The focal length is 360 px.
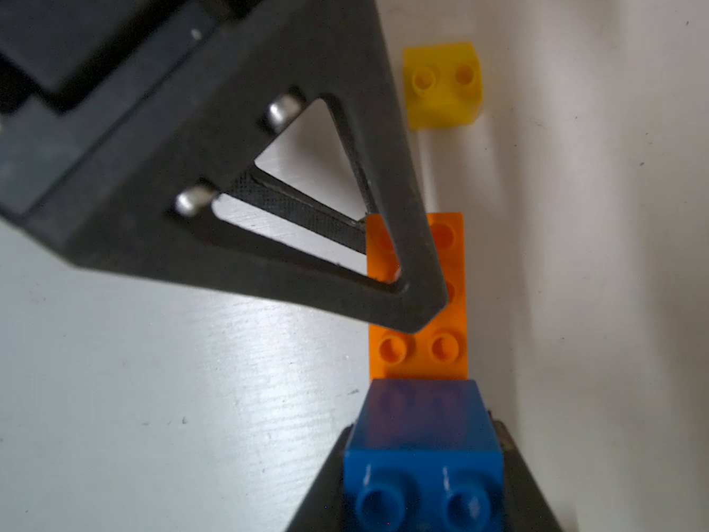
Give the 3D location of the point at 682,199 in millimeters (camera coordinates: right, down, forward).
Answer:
(158, -30, 148)

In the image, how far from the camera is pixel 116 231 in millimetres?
63

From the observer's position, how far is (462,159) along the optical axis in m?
0.16

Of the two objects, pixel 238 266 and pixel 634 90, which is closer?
pixel 238 266

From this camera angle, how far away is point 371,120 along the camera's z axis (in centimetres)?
7.0

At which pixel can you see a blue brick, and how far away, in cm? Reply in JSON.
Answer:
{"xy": [421, 445], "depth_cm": 7.5}

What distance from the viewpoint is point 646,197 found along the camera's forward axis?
0.15 m

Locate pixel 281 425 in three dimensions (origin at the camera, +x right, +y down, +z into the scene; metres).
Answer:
(-0.033, 0.070, 0.182)

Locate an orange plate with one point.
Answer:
(419, 339)

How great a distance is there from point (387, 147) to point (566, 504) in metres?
0.18

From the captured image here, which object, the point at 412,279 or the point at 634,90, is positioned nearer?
the point at 412,279

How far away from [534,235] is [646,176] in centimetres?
6.0

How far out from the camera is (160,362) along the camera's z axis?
0.620ft

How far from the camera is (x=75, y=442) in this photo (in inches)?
7.74

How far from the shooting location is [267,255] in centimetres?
7.9

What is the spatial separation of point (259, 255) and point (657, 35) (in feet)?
0.67

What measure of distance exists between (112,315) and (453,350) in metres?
0.17

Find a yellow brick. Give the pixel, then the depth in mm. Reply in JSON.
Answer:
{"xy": [444, 86], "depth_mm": 140}

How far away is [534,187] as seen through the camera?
0.519 ft

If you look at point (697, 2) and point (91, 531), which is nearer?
point (697, 2)
